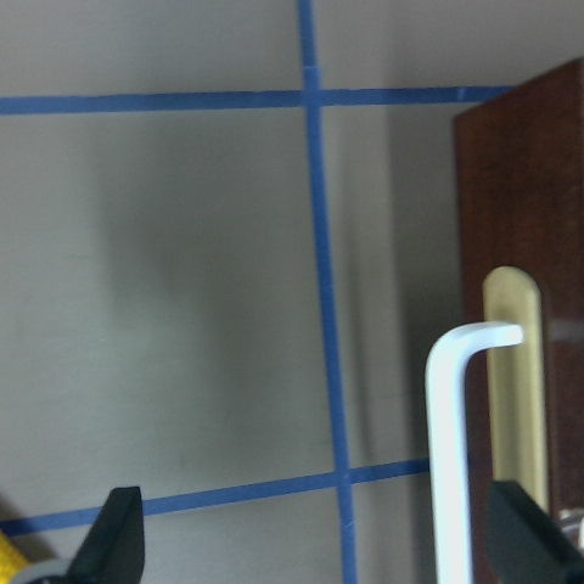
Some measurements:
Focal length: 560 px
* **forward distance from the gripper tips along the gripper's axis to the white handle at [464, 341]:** 2.0 in.
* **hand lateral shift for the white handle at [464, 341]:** 2.3 in right.
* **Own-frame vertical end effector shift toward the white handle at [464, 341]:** Up.
